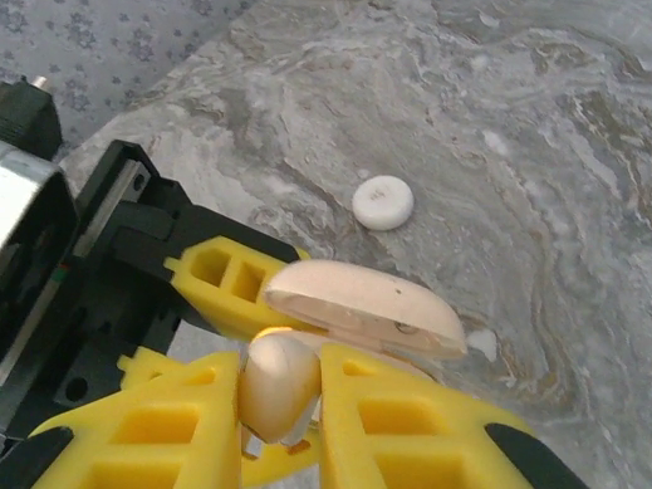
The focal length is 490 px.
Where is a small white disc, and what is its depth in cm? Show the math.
Pixel: (385, 199)
Edges: (352, 203), (413, 203)
Apparent size = 413 - 352 = 61 px
Actual size ≈ 4.9 cm
Distance = focal length * actual size / apparent size = 490 * 4.9 / 61 = 39.4 cm
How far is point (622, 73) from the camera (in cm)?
41.9
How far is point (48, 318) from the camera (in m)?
0.14
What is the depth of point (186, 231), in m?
0.15
